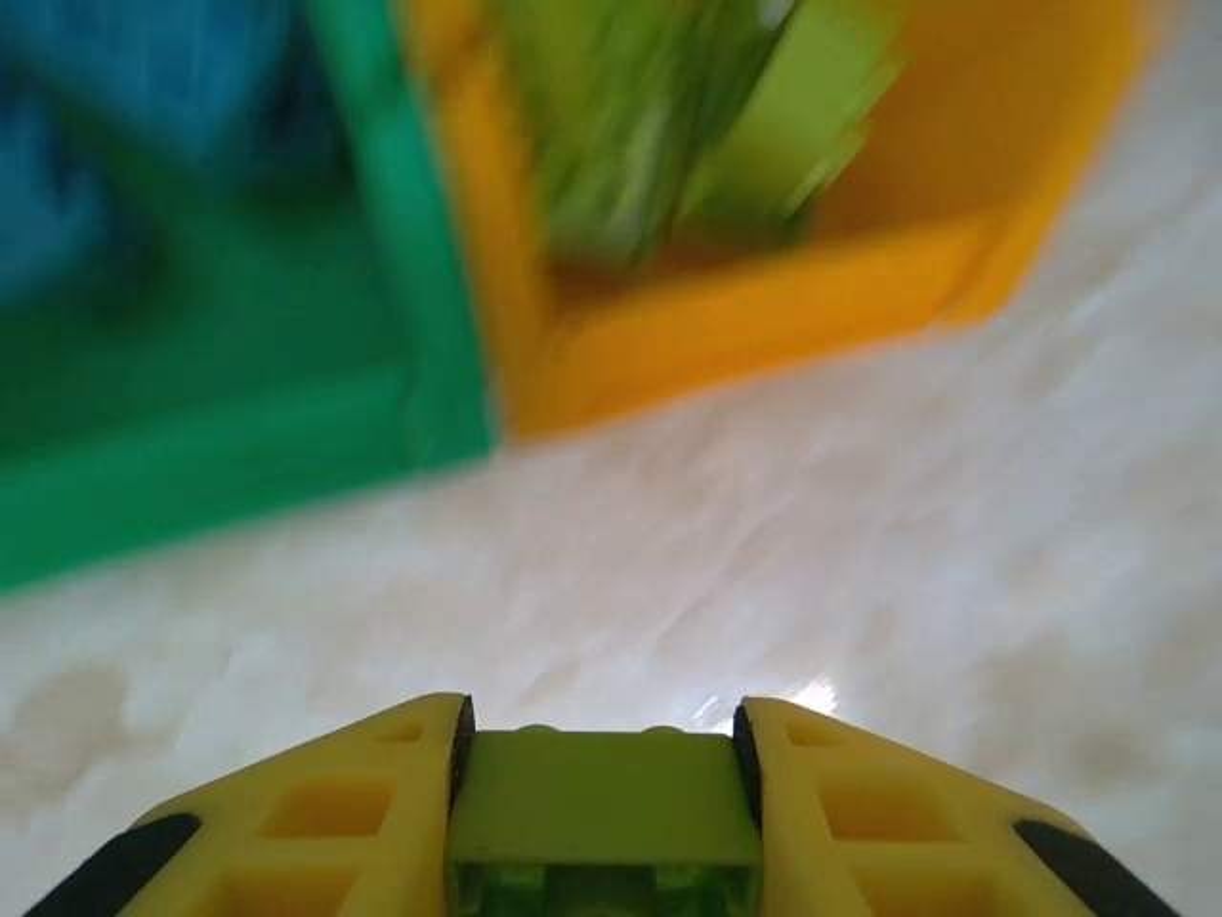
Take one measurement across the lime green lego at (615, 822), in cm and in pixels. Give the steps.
True span ≈ 2.6 cm
Endpoints: (451, 822), (751, 822)
Span in pixels = 751 − 451 = 300 px
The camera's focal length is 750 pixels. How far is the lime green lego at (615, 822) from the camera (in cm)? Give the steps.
Depth = focal length × true span ÷ span in pixels = 750 × 2.6 ÷ 300 = 6.5 cm
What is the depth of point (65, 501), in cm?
13.3
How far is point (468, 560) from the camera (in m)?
0.186
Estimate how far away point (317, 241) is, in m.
0.174
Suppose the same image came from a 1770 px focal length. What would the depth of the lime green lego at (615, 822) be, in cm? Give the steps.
Depth = focal length × true span ÷ span in pixels = 1770 × 2.6 ÷ 300 = 15.3 cm
